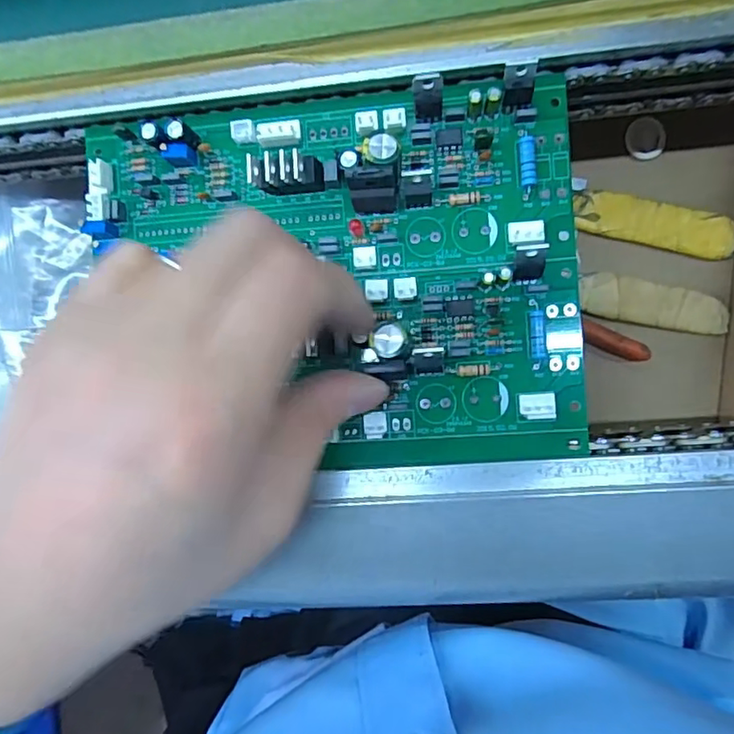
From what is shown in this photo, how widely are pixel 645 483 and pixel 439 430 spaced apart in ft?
0.230

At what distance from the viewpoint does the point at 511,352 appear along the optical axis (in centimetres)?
20.1

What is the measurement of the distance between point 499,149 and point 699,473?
0.129 m

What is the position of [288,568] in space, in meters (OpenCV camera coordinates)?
(-0.027, 0.069, 0.194)

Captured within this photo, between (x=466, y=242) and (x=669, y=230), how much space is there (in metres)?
0.143

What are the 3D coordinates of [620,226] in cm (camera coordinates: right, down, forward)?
(12.7, -7.0, 28.6)

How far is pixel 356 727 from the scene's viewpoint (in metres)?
0.186

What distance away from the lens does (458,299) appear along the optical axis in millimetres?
202

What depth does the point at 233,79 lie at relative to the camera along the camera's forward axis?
20.6 cm

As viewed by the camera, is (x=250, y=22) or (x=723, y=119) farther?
(x=723, y=119)

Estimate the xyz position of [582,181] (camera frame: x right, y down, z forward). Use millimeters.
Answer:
(111, -96, 294)

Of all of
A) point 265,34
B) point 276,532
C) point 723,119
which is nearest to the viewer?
point 276,532

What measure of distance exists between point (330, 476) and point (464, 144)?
12.6 centimetres

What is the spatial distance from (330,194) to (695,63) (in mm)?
135

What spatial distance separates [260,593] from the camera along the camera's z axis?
7.52 inches

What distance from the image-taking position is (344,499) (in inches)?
7.76

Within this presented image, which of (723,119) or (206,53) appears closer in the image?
(206,53)

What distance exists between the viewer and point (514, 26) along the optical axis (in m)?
0.194

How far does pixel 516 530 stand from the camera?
0.189 m

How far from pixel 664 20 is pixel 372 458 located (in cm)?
17.9

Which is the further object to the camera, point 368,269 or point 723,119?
point 723,119

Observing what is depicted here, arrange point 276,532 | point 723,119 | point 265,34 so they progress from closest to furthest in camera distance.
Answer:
point 276,532, point 265,34, point 723,119

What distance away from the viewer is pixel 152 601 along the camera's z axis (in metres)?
0.139
